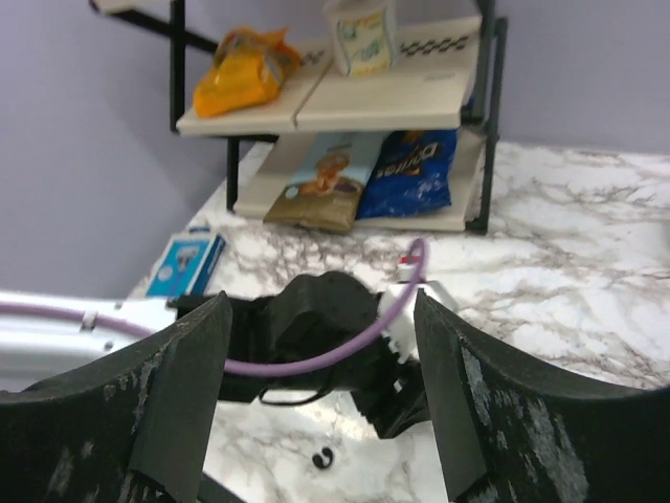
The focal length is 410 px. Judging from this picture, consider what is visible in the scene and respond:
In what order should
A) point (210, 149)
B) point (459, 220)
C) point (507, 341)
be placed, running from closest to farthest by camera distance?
1. point (507, 341)
2. point (459, 220)
3. point (210, 149)

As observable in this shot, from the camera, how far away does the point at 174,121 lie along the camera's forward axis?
0.70 metres

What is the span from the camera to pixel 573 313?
1.745 ft

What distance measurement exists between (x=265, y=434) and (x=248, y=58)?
538 mm

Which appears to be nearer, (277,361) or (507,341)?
(277,361)

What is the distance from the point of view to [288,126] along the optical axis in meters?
0.60

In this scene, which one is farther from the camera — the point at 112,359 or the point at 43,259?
the point at 43,259

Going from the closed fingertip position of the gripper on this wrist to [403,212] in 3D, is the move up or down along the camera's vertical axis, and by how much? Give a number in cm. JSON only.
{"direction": "up", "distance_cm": 8.5}

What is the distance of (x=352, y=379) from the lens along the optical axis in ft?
1.26

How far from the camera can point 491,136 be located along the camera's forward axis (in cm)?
60.9

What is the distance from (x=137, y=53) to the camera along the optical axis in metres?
0.76

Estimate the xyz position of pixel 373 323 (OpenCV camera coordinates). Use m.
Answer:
(0.028, 0.054, 0.323)

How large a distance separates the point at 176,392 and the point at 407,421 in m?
0.36

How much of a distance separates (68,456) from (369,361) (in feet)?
1.06

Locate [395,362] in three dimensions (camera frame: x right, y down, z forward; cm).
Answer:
(5.3, 10.0, 38.1)

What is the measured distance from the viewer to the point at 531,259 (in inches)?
23.56

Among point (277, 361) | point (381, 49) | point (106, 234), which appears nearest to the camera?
point (277, 361)

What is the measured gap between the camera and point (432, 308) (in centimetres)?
13.0

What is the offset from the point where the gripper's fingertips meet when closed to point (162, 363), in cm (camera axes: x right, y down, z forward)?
(-3.4, 0.5, -5.6)

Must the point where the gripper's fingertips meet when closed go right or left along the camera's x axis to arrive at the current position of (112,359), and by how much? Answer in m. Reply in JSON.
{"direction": "left", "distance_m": 0.045}

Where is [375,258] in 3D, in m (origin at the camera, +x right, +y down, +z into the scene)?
(0.062, 0.008, 0.686)

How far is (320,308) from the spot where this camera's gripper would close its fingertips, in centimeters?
15.2

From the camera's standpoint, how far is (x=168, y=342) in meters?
0.10

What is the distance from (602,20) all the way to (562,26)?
0.05 meters

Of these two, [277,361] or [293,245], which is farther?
[293,245]

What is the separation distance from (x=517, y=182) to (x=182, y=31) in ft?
2.01

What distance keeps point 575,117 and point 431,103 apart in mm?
319
